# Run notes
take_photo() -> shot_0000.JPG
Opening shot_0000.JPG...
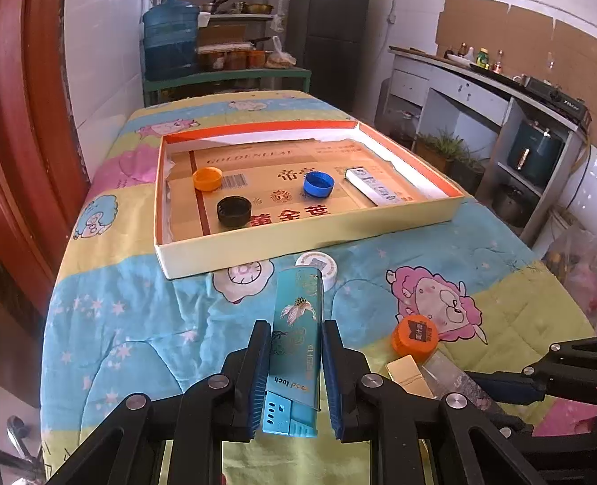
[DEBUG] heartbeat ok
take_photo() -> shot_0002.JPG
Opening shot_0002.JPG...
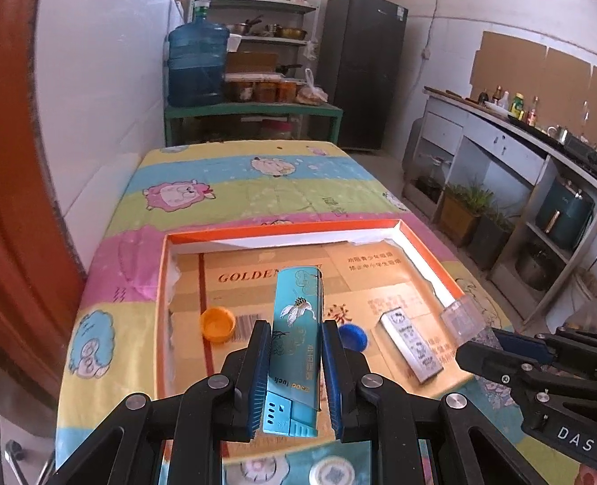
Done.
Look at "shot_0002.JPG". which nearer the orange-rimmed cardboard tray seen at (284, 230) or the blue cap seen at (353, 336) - The blue cap.
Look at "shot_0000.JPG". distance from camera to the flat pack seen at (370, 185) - 28.3 centimeters.
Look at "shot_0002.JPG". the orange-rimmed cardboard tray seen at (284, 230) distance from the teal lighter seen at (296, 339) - 21.2 centimeters.
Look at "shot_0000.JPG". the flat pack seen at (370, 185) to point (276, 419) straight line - 24.6 centimeters.
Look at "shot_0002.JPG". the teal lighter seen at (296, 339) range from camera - 11.6 centimeters.
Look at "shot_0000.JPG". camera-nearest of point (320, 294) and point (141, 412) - Point (141, 412).
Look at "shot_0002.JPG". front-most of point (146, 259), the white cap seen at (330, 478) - The white cap seen at (330, 478).
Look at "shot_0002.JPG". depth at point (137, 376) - 17.8 centimeters.
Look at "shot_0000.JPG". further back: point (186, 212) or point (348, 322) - Point (186, 212).
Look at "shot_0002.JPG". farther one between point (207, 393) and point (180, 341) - Point (180, 341).
